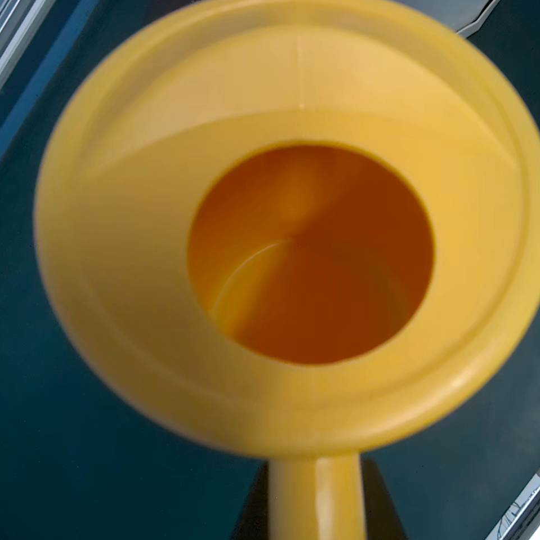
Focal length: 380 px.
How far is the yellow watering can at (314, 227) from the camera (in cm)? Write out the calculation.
Physical size ≈ 8.1 cm
Edge pixels: (103, 62), (496, 370)
Size in pixels = sqrt((496 - 103)^2 + (370 - 62)^2) = 499 px
Distance = focal length * physical size / size in pixels = 380 * 8.1 / 499 = 6.2 cm
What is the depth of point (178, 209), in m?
0.063
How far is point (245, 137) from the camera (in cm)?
6.6
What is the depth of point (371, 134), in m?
0.067
